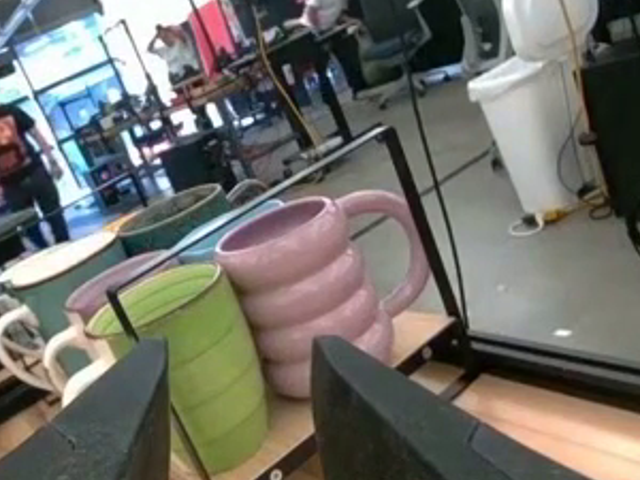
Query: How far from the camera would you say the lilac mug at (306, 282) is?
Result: 40.1 cm
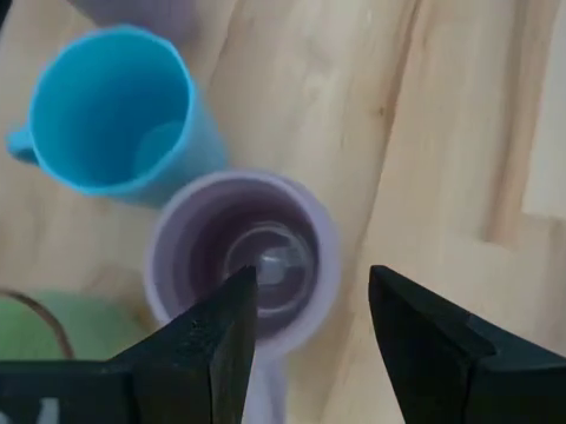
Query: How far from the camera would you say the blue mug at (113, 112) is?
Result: 23.2 cm
